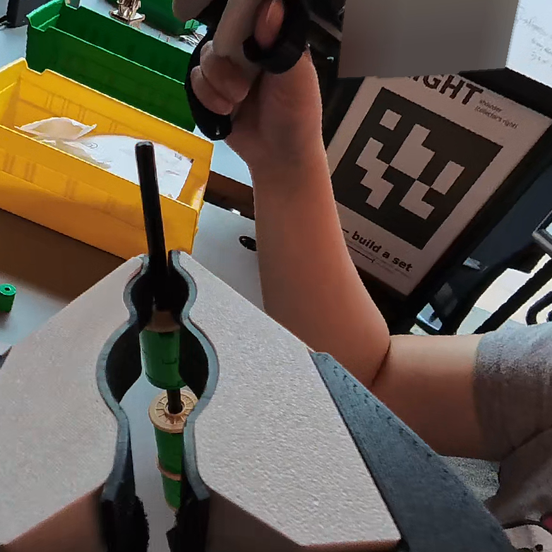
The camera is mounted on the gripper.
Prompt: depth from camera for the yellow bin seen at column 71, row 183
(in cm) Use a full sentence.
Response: The distance from the camera to the yellow bin seen at column 71, row 183 is 51.6 cm.

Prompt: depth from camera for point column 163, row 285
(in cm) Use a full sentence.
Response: Point column 163, row 285 lies at roughly 12.4 cm from the camera.

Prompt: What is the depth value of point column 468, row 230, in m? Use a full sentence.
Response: The range from the camera to point column 468, row 230 is 0.696 m.

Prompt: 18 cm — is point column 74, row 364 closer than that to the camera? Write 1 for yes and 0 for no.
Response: 1

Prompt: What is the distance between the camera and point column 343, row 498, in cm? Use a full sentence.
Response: In camera coordinates, point column 343, row 498 has a depth of 7.2 cm.

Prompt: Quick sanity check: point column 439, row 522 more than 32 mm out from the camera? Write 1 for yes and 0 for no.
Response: 1

